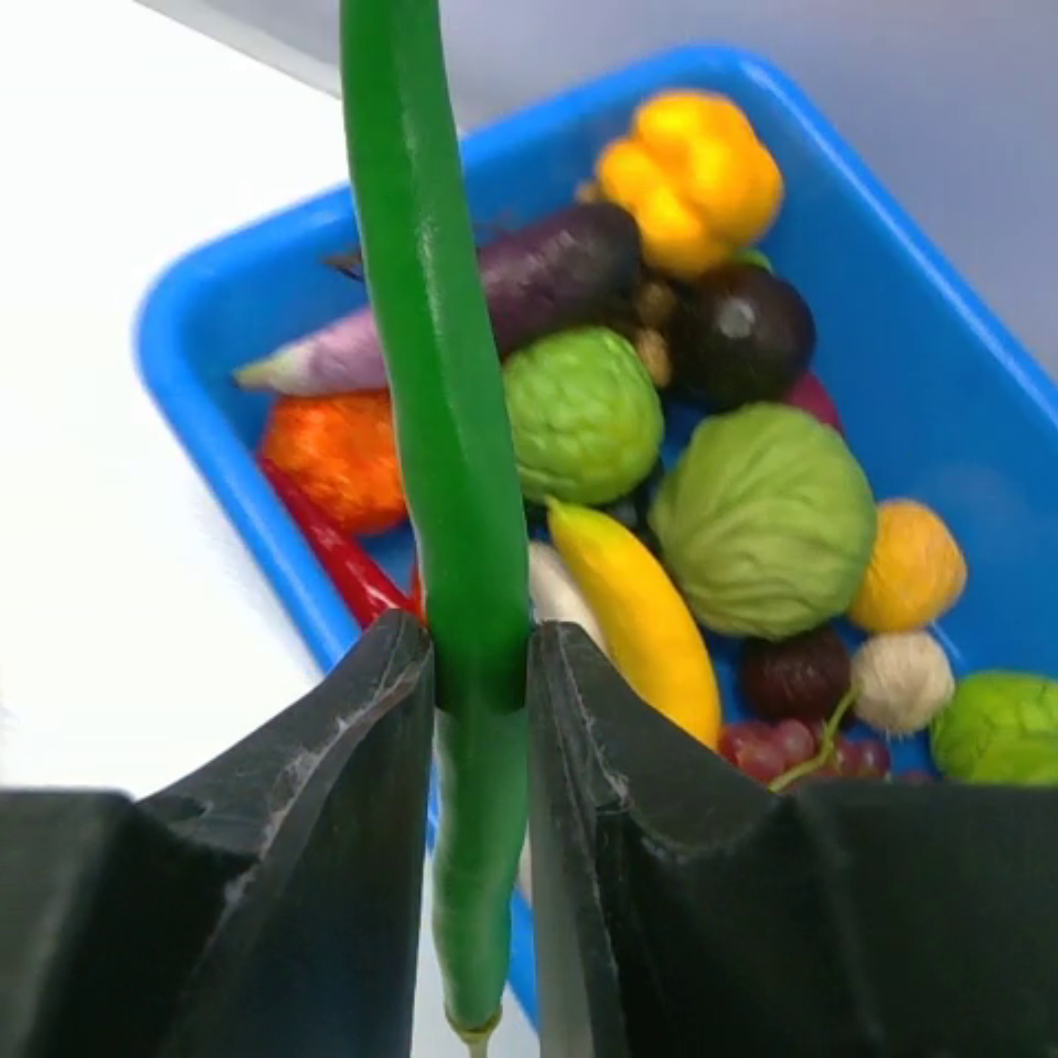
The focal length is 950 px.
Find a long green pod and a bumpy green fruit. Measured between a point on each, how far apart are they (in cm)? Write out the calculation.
Long green pod: at (402, 131), depth ~ 11.3 cm
Bumpy green fruit: at (576, 384), depth ~ 36.2 cm
Gap in the image plane ~ 4.2 cm
Depth gap = 36.2 - 11.3 = 24.9 cm
Straight-line distance = sqrt(gap in the image plane**2 + depth gap**2) = sqrt(4.2**2 + 24.9**2) = 25.3 cm
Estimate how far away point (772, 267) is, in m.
0.455
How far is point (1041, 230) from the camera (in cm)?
45.4
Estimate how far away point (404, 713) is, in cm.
10.5
